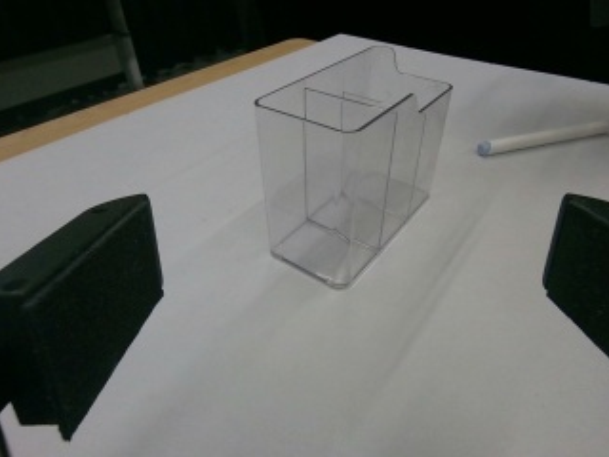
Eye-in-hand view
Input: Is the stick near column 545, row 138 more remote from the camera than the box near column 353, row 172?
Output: yes
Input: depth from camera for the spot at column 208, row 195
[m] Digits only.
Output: 0.337
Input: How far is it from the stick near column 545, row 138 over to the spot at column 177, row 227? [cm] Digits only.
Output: 33.5
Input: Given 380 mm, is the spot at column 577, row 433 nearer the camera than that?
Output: yes
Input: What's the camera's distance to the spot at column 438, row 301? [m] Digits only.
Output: 0.237
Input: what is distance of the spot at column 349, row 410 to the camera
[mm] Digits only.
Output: 188
